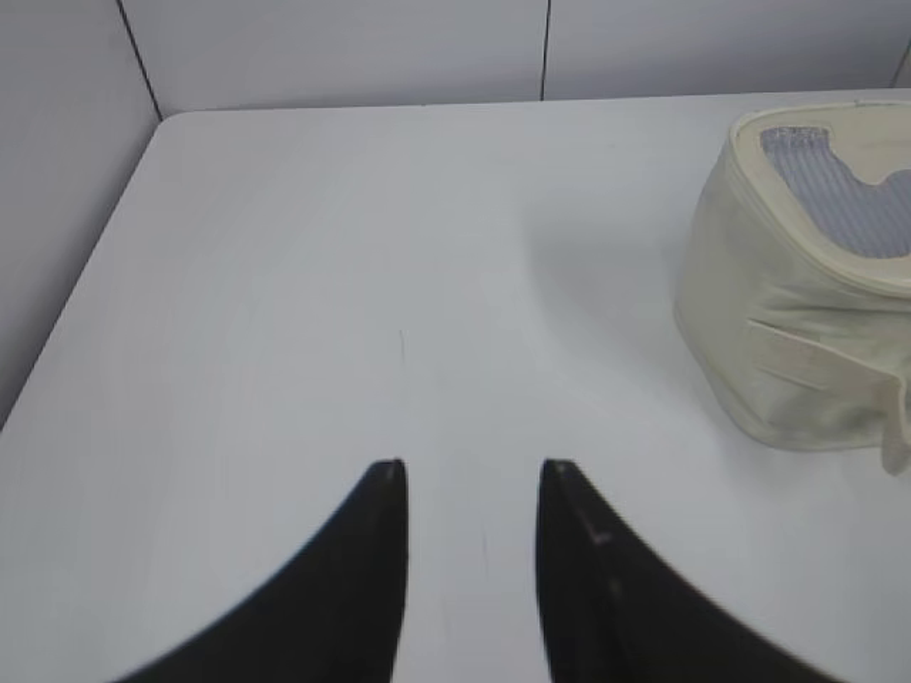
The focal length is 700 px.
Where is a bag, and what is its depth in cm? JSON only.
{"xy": [790, 342], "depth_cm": 35.6}
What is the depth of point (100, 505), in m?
0.398
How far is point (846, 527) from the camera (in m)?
0.381
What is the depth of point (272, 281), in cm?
52.3
